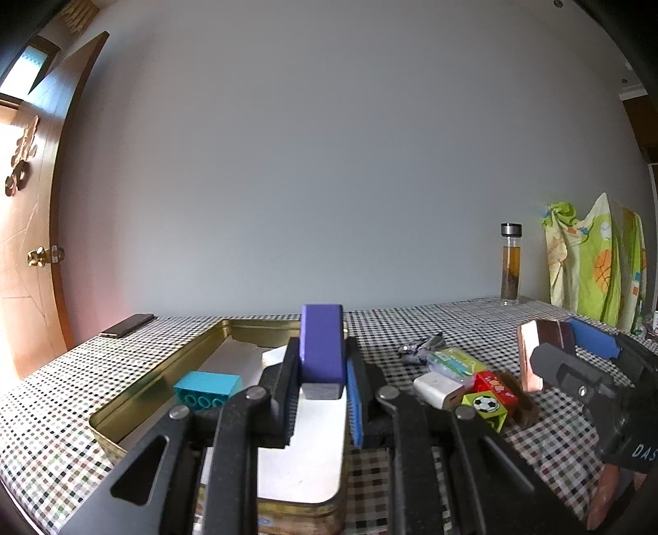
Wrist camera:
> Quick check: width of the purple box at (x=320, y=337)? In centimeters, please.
1.8 cm
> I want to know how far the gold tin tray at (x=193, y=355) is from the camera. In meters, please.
0.279 m
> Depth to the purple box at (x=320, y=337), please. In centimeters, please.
10.6 cm
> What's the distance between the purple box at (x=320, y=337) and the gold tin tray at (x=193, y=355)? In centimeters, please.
24.7 cm
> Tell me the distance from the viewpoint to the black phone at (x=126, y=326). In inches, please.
17.6 in
